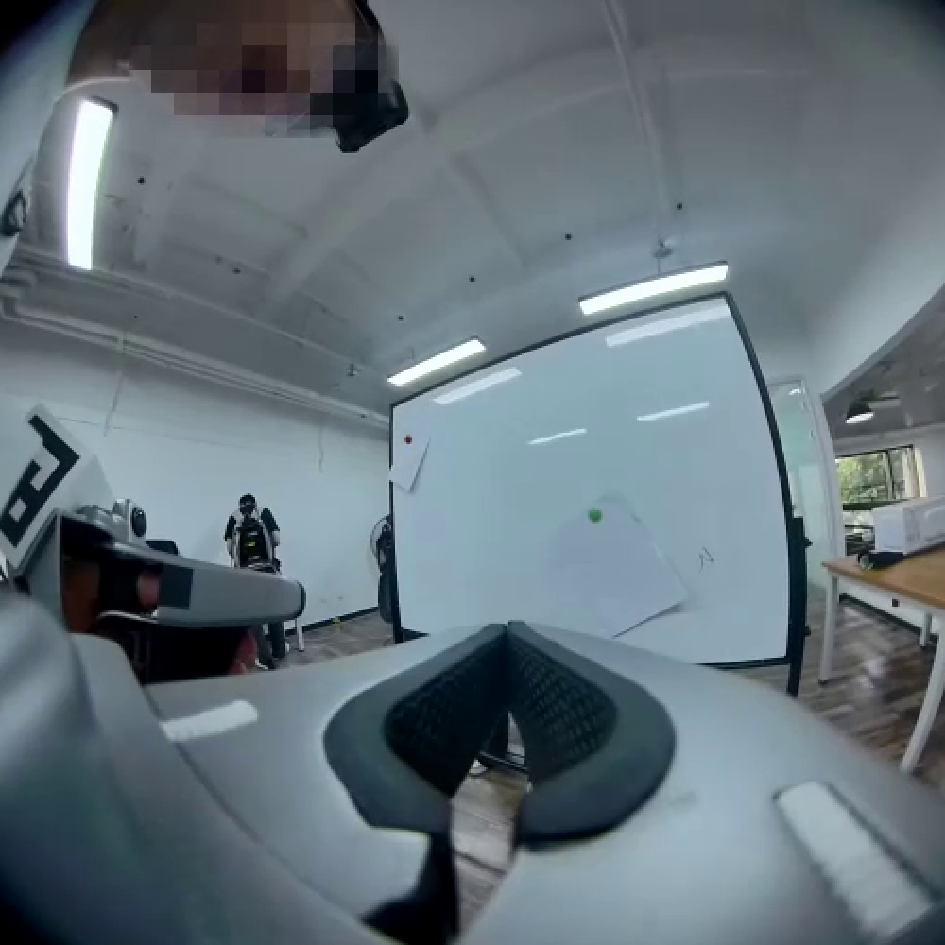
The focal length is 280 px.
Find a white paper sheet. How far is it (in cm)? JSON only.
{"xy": [609, 573], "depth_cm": 63.3}
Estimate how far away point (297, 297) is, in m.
2.373
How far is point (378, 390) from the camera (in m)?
3.931
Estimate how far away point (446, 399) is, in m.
0.934
